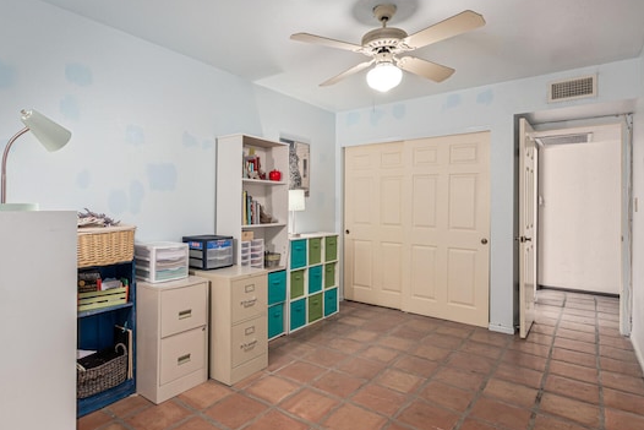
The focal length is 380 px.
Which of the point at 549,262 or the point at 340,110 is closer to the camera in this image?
the point at 340,110

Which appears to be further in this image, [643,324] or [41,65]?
[643,324]

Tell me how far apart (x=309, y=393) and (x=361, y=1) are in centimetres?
251

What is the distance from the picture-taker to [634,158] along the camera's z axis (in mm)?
3608

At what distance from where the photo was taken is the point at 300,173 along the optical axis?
14.3ft

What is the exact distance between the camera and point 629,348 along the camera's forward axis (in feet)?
11.8

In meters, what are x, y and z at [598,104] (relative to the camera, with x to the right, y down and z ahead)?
(2.44, -0.99, 3.49)

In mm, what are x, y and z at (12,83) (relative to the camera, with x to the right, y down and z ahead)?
(-1795, -760, 2064)

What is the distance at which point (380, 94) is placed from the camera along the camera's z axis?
419 centimetres

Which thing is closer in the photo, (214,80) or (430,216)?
(214,80)

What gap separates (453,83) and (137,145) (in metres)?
3.03

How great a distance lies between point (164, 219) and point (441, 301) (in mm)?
3025

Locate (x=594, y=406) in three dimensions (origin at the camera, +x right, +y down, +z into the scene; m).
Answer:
(1.71, 1.20, 2.56)

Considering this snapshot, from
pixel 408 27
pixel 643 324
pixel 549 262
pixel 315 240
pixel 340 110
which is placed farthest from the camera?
pixel 549 262

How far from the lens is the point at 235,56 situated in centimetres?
306

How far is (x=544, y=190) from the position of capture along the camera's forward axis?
19.7 ft

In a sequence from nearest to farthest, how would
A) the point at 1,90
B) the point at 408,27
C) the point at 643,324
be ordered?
the point at 1,90, the point at 408,27, the point at 643,324

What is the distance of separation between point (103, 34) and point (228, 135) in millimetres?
1188

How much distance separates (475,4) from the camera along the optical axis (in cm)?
231

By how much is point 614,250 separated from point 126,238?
620 cm

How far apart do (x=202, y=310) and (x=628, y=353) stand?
3.58m

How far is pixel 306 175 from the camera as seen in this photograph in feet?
14.7

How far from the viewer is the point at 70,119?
7.66 feet
